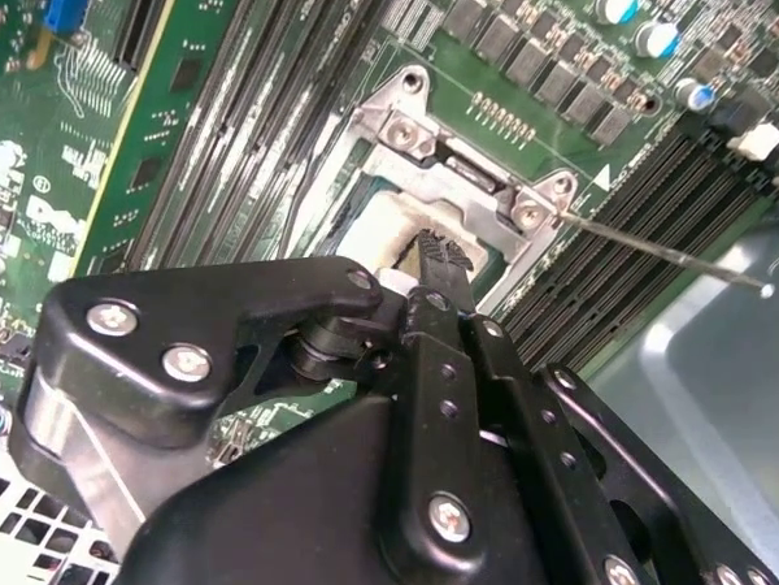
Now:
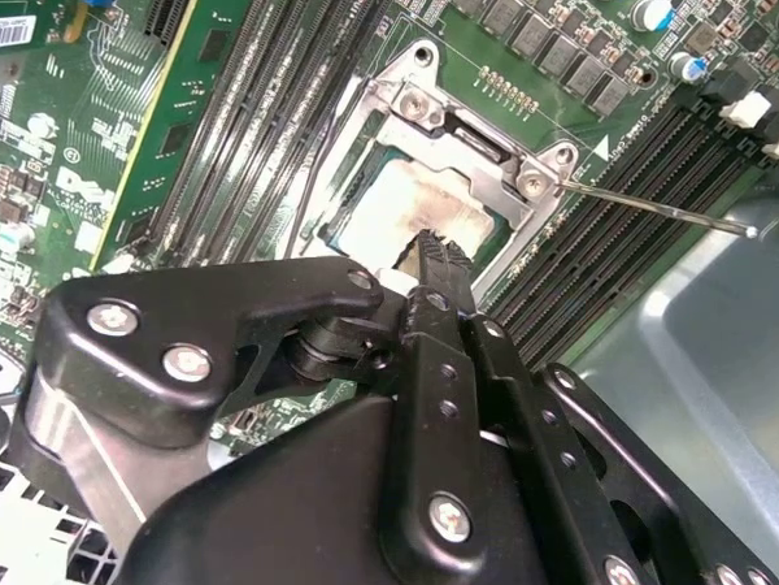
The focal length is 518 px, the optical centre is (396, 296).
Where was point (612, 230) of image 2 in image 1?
[612, 263]
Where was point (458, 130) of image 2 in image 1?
[450, 160]
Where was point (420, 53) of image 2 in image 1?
[408, 79]
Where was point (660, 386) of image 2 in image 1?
[663, 428]
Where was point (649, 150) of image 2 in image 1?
[653, 180]
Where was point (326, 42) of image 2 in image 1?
[308, 67]
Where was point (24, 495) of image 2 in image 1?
[0, 529]
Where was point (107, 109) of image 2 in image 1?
[77, 137]
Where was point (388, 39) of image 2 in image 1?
[375, 65]
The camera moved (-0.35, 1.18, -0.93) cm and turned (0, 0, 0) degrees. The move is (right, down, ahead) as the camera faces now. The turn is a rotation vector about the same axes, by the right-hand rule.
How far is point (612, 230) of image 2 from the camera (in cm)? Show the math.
Match in image 1: (612, 263)
Lens distortion: small
With the camera's turn undone = (612, 263) rotated by (0, 0, 0) degrees = (612, 263)
Parallax in y = 263 - 230 = 33 px
Pixels from centre = 263 - 296 = -33 px
Depth = (focal length * move down - pixels from centre * move ahead) / parallax = (518 * 1.18 - (-33) * (-0.93)) / 33 = (611.24 - 30.69) / 33 = 580.55 / 33 = 17.6 cm
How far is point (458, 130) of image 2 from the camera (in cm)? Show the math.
Match in image 1: (450, 160)
Lens distortion: small
With the camera's turn undone = (450, 160) rotated by (0, 0, 0) degrees = (450, 160)
Parallax in y = 160 - 130 = 30 px
Pixels from centre = 160 - 296 = -136 px
Depth = (focal length * move down - pixels from centre * move ahead) / parallax = (518 * 1.18 - (-136) * (-0.93)) / 30 = (611.24 - 126.48) / 30 = 484.76 / 30 = 16.2 cm
